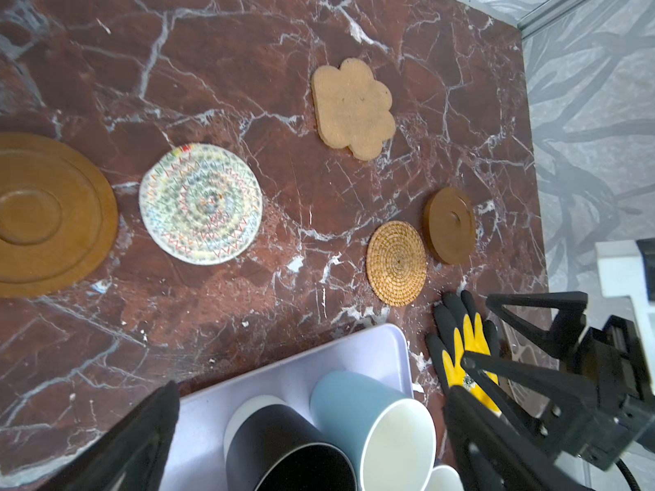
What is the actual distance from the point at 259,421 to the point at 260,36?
1.153 feet

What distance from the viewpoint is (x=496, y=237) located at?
50.8 cm

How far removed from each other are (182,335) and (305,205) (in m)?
0.17

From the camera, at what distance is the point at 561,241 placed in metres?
0.64

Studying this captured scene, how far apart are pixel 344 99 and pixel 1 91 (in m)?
0.30

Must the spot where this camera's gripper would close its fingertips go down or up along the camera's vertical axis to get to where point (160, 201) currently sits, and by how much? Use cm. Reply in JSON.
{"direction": "up", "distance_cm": 8.6}

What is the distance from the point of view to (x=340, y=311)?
1.081ft

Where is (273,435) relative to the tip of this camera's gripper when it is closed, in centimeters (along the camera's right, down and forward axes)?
(-3.3, 8.0, 10.7)

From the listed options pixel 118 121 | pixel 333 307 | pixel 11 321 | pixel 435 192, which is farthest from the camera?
pixel 435 192

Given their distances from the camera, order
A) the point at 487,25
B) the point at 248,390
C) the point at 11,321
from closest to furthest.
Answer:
the point at 11,321, the point at 248,390, the point at 487,25

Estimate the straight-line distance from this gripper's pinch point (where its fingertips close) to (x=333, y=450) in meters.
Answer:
0.14

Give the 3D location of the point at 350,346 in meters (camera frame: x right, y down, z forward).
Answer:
(0.026, 0.112, 0.330)

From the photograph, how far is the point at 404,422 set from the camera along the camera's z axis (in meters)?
0.26

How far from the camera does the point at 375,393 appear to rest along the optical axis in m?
0.24

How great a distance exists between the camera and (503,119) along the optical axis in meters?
0.54

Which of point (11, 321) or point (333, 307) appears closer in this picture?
point (11, 321)

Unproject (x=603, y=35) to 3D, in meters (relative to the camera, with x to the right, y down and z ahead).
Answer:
(0.513, -0.367, 0.549)

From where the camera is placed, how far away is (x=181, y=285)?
242 millimetres

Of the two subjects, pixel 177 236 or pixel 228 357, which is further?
pixel 228 357

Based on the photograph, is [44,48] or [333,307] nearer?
[44,48]

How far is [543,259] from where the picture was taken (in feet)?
1.95

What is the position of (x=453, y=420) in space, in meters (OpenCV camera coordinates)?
(0.040, 0.053, 0.092)

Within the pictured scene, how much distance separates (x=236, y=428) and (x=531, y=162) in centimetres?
67.7

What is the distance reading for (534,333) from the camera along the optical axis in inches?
11.76

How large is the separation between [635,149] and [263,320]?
708 millimetres

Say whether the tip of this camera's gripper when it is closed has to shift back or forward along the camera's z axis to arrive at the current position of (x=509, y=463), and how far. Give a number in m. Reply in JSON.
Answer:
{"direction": "back", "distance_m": 0.026}

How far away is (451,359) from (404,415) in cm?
17.4
